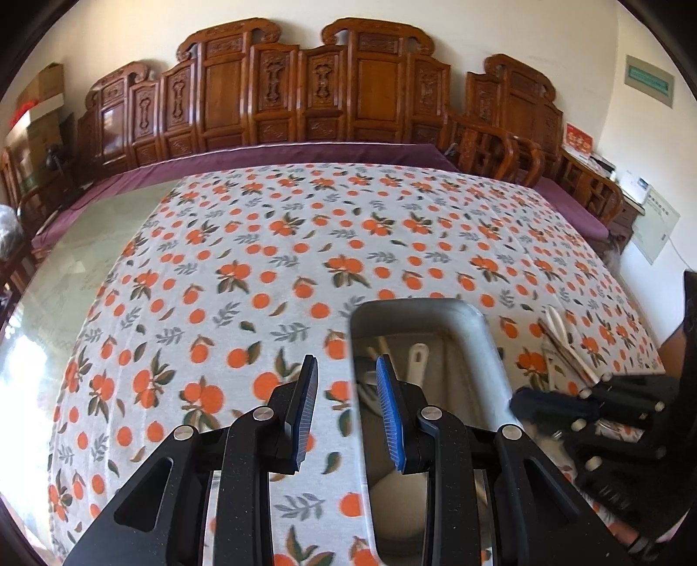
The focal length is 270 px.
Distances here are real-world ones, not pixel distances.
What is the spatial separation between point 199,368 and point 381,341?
179 mm

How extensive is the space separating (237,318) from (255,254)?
0.105 metres

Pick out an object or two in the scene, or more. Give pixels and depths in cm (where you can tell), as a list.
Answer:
- grey metal tray (484, 340): 21.0 cm
- table (87, 261)

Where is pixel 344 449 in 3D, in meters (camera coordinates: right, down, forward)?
(-0.003, 0.123, 0.189)

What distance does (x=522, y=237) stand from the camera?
0.422 meters

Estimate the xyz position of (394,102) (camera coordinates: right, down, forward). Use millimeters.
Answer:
(207, -875, 966)

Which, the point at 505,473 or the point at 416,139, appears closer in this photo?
the point at 505,473

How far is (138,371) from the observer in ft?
0.689

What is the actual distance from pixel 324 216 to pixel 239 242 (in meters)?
0.137

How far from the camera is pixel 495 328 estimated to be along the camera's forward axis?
276 millimetres

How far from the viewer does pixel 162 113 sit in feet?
2.767

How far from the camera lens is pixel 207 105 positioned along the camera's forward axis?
2.879 ft

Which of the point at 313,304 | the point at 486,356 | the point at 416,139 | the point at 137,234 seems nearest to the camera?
the point at 486,356

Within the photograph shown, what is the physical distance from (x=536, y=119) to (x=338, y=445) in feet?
5.606

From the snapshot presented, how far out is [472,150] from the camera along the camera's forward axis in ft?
2.720

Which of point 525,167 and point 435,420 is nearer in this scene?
point 435,420

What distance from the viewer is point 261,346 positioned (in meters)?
0.247

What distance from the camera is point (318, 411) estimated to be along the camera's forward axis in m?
0.210
